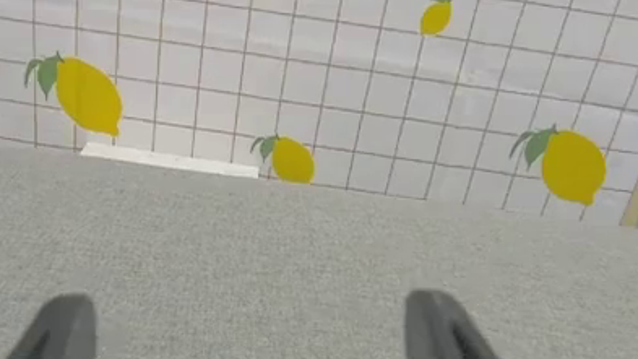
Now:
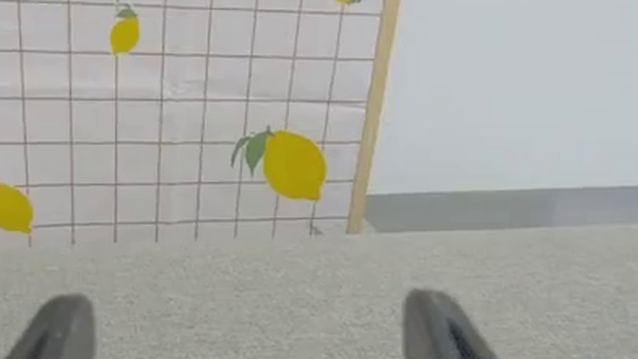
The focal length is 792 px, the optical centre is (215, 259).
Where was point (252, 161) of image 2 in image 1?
[531, 156]
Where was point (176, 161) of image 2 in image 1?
[456, 144]
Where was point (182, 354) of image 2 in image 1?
[527, 294]
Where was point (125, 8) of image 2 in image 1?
out of view
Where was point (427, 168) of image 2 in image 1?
out of view
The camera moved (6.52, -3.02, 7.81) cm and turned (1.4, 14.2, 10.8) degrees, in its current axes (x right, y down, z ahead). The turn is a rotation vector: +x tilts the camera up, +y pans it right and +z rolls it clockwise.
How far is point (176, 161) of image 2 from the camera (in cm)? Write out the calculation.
In image 1: (456, 144)
Lens distortion: small
Corrected for the turn = (456, 144) rotated by (-1.4, -14.2, -10.8) degrees = (231, 145)
Parallax in x = 231 - 176 = 55 px
Pixels from centre = 231 - 215 = 16 px
Depth = (focal length · move right - pixels from centre · move ahead) / parallax = (792 · 6.52 - 16 · 7.81) / 55 = (5163.84 - 124.96) / 55 = 5038.88 / 55 = 91.6 cm
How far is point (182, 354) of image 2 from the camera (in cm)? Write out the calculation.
In image 1: (527, 294)
Lens distortion: small
Corrected for the turn = (527, 294) rotated by (-1.4, -14.2, -10.8) degrees = (320, 273)
Parallax in x = 320 - 182 = 138 px
Pixels from centre = 320 - 215 = 105 px
Depth = (focal length · move right - pixels from centre · move ahead) / parallax = (792 · 6.52 - 105 · 7.81) / 138 = (5163.84 - 820.05) / 138 = 4343.79 / 138 = 31.5 cm
